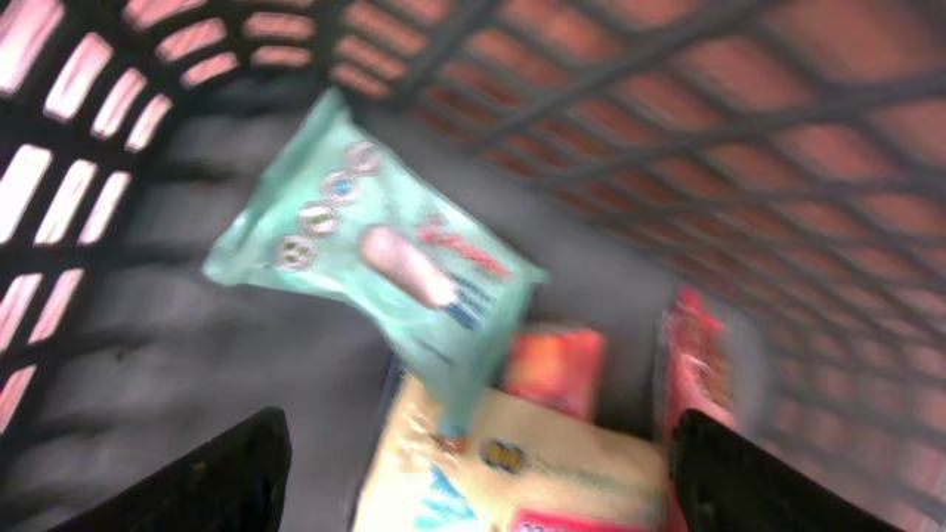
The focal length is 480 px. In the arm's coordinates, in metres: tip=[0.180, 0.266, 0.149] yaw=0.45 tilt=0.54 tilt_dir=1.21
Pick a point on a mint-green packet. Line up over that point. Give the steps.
Mint-green packet: at (371, 266)
Where the gripper would land: (358, 314)
Offset right in the image ≈ 0.001 m
Offset up in the image ≈ 0.024 m
Image right, in the arm's axes = (cos(yaw), sin(yaw)) = (cos(0.45), sin(0.45)) = (0.900, 0.435)
Image up, in the arm's axes = (-sin(yaw), cos(yaw)) = (-0.435, 0.900)
Move = offset right × image right + offset up × image up = 0.001 × (0.900, 0.435) + 0.024 × (-0.435, 0.900) = (-0.010, 0.022) m
Goal = tip + move = (0.180, 0.266) + (-0.010, 0.022) = (0.170, 0.288) m
Distance to move = √((-0.010)² + 0.022²) = 0.024 m
Lined up before moving (within 0.02 m)? 0.024 ≥ 0.02, so no
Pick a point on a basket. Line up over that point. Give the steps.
Basket: at (665, 104)
Where the gripper would land: (358, 314)
Offset right in the image ≈ 0.071 m
Offset up in the image ≈ 0.076 m
Image right, in the arm's axes = (cos(yaw), sin(yaw)) = (cos(0.45), sin(0.45)) = (0.900, 0.435)
Image up, in the arm's axes = (-sin(yaw), cos(yaw)) = (-0.435, 0.900)
Move = offset right × image right + offset up × image up = 0.071 × (0.900, 0.435) + 0.076 × (-0.435, 0.900) = (0.031, 0.099) m
Goal = tip + move = (0.180, 0.266) + (0.031, 0.099) = (0.211, 0.365) m
Distance to move = √(0.031² + 0.099²) = 0.104 m
Lined up before moving (within 0.02 m)? 0.104 ≥ 0.02, so no
